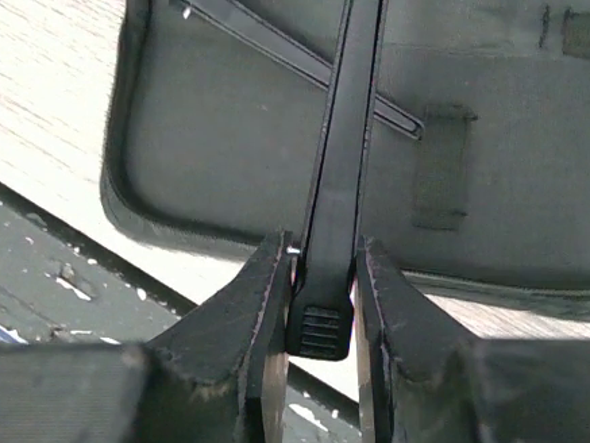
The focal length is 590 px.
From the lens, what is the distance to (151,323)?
0.272 meters

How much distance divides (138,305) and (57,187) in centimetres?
6.5

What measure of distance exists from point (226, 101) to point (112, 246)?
0.087 meters

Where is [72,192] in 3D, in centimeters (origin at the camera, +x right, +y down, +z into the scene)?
(-9.9, -1.3, 26.9)

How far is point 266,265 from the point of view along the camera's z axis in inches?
4.71

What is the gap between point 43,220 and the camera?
0.917 feet

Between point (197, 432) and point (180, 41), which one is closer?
point (197, 432)

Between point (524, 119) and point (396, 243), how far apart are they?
0.216 feet

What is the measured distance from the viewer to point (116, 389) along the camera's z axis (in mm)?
41

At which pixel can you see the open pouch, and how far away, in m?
(574,169), 0.204 m

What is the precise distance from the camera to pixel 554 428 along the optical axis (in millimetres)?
31

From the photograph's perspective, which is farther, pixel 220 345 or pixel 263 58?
pixel 263 58

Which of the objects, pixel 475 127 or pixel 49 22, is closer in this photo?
pixel 475 127

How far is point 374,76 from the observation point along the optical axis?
0.424ft

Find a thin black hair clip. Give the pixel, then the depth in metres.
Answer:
[358,60], 0.128 metres

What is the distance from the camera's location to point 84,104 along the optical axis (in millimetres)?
257

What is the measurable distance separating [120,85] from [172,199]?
5.2cm

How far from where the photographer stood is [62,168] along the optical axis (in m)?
0.268

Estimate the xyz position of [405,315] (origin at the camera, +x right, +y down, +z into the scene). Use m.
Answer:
(0.018, 0.015, 0.092)
